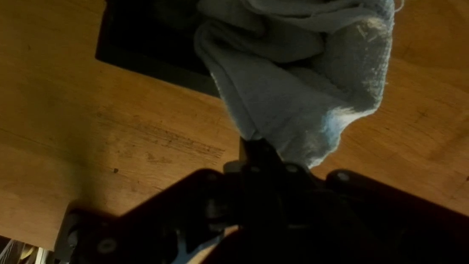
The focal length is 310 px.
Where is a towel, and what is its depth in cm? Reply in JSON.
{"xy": [292, 38], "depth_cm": 17.5}
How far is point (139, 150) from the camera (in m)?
0.34
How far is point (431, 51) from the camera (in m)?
0.29
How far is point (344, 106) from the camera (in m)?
0.15
